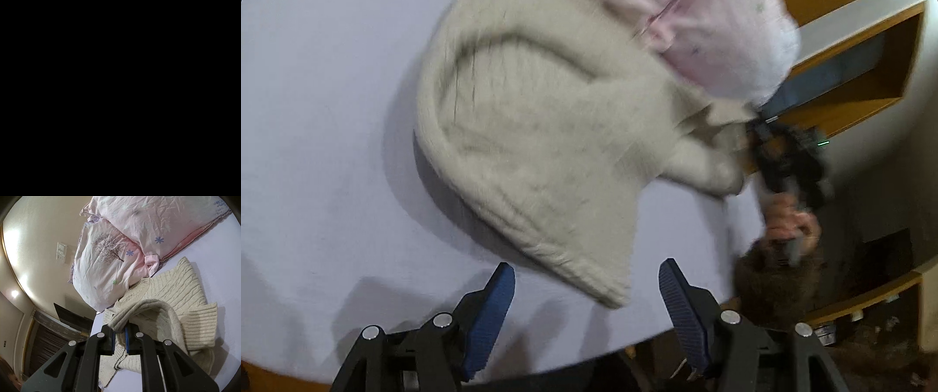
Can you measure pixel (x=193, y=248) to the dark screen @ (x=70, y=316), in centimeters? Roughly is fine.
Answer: 146 cm
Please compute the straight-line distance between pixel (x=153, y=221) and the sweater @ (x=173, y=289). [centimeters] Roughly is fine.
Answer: 18 cm
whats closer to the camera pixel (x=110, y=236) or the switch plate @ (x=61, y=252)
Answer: Pixel (x=110, y=236)
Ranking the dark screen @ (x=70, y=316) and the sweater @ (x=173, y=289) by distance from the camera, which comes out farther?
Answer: The dark screen
